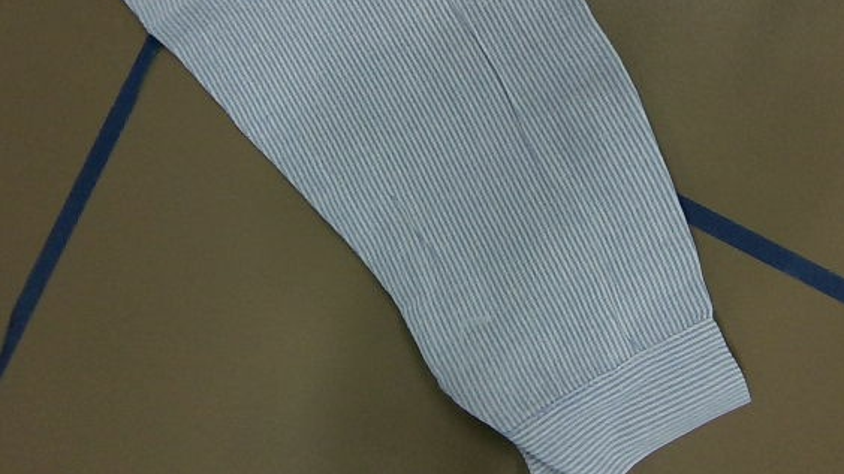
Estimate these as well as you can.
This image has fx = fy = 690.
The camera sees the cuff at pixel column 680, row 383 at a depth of 0.30 m.
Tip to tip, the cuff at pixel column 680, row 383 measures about 0.09 m.
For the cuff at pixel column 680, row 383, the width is 0.04 m.
